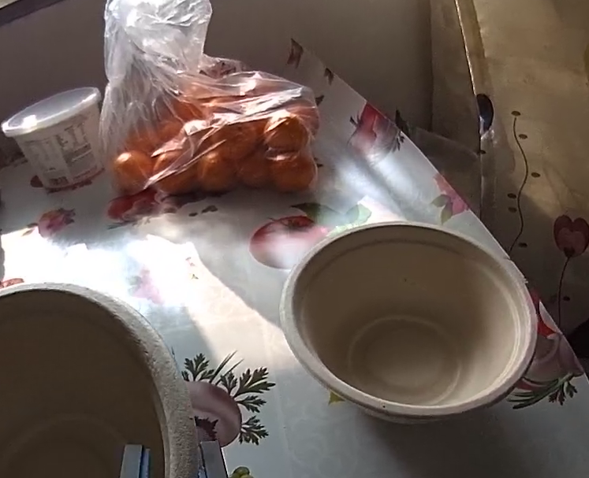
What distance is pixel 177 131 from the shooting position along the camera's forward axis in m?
0.439

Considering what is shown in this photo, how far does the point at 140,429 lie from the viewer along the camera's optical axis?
14.0 centimetres

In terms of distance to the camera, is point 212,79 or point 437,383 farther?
point 212,79

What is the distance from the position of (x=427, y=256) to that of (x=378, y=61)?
487mm

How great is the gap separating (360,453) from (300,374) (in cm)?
6.1

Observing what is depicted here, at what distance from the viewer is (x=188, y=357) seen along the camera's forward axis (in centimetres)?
28.5

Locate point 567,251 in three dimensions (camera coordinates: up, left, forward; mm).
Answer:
(2, -289, 452)

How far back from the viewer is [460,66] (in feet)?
2.061

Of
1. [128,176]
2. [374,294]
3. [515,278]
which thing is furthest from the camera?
[128,176]

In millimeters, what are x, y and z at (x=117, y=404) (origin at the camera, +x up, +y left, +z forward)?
(-54, 57, 145)

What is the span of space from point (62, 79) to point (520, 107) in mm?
582

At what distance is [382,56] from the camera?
677 millimetres

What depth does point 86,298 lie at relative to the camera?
0.138 m

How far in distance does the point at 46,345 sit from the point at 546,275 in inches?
18.91

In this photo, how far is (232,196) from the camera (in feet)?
1.429

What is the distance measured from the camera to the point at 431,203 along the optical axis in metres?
0.371

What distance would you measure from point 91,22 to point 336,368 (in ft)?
1.901

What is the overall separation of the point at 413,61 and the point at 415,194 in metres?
0.390

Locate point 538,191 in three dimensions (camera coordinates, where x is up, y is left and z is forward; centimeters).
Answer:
(5.8, -25.4, 45.4)

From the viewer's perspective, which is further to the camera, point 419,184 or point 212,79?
point 212,79

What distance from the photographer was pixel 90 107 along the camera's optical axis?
477 millimetres

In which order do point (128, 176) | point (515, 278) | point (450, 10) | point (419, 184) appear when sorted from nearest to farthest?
point (515, 278), point (419, 184), point (128, 176), point (450, 10)

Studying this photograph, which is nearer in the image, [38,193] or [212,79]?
[212,79]
